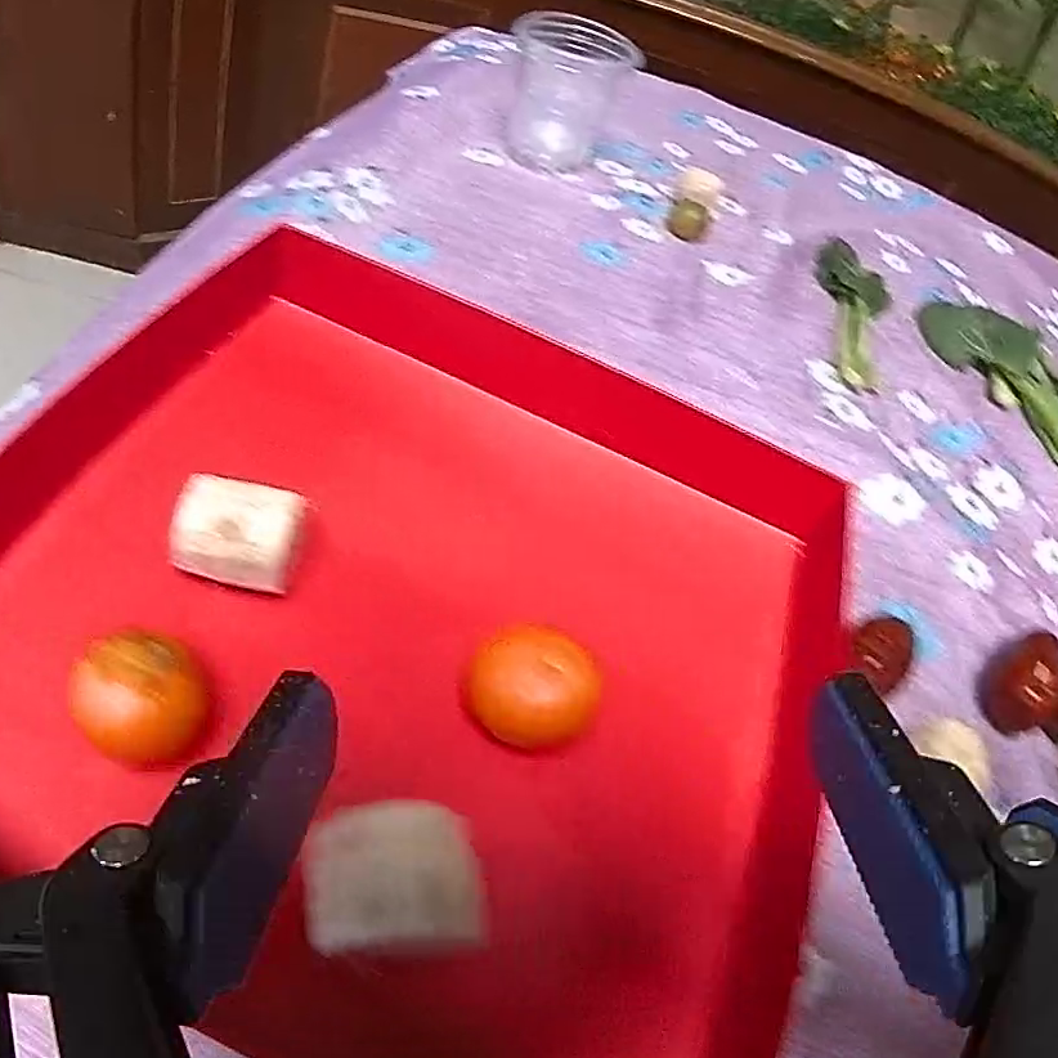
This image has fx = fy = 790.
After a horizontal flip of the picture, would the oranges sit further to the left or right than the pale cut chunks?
left

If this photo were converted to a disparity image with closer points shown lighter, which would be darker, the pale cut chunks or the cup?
the cup

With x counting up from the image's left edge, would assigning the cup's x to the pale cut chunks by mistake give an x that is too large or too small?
too large

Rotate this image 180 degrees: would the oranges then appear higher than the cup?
yes

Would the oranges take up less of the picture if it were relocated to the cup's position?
yes

